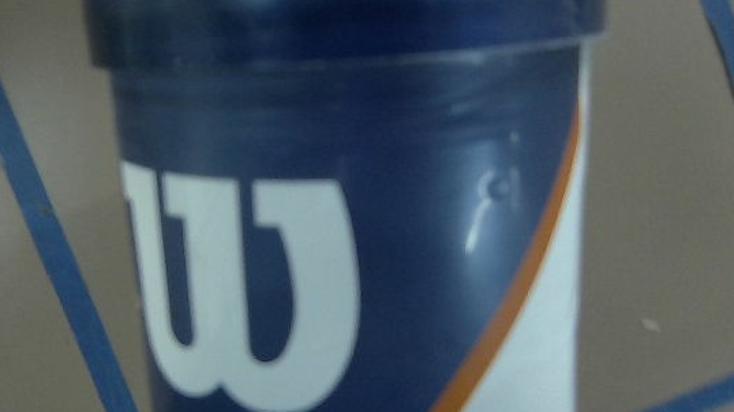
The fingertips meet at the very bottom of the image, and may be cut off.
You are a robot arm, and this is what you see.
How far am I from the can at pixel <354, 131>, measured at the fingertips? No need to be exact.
11 cm
